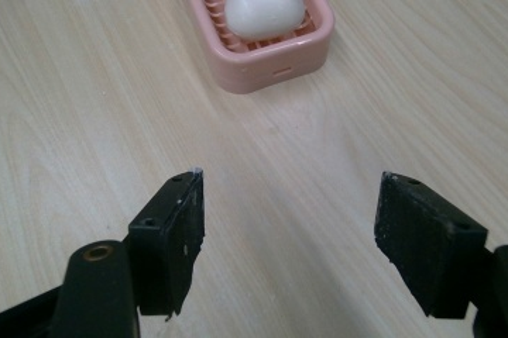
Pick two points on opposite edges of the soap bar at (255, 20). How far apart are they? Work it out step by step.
Real size ~ 4.8 cm
Opposite edges: (226, 20), (302, 20)
Size in pixels = 302 - 226 = 76 px
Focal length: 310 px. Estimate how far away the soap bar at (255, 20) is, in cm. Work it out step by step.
Depth = focal length * real size / size in pixels = 310 * 4.8 / 76 = 19.6 cm
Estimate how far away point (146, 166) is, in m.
0.199
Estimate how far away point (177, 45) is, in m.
0.228
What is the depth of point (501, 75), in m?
0.223
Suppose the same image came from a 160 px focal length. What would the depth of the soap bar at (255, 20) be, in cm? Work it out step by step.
Depth = focal length * real size / size in pixels = 160 * 4.8 / 76 = 10.1 cm
